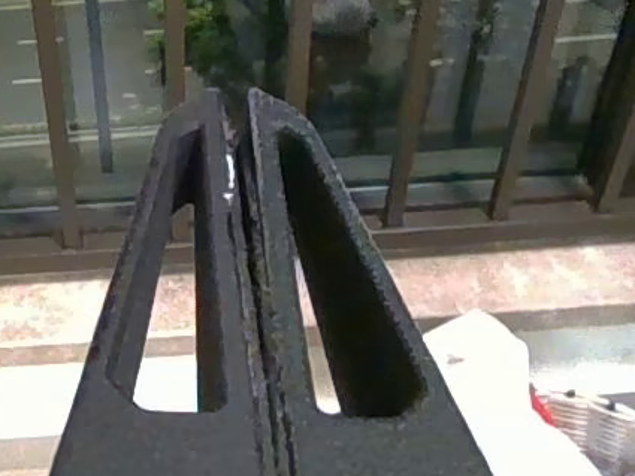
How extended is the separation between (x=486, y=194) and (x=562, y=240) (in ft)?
0.357

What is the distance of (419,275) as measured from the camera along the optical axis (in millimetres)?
1212

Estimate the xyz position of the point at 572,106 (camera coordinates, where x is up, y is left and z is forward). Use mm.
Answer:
(155, -288, 1182)

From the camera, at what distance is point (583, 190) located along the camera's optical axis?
125.9 centimetres

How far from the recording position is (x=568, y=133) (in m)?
1.217

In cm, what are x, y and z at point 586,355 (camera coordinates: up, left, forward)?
(-14.7, -33.3, 133.1)

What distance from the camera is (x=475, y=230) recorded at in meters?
1.213

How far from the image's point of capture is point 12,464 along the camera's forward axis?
127.6 centimetres

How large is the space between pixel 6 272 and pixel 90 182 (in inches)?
6.02

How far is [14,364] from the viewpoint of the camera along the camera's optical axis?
1108 mm

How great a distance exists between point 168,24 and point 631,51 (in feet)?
1.675

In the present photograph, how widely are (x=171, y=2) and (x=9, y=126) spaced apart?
9.55 inches

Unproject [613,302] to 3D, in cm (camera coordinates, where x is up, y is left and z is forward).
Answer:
(-7.2, -33.7, 122.2)

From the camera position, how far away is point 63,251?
113.0 centimetres

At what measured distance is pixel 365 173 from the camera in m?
1.169

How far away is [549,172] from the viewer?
4.137 ft
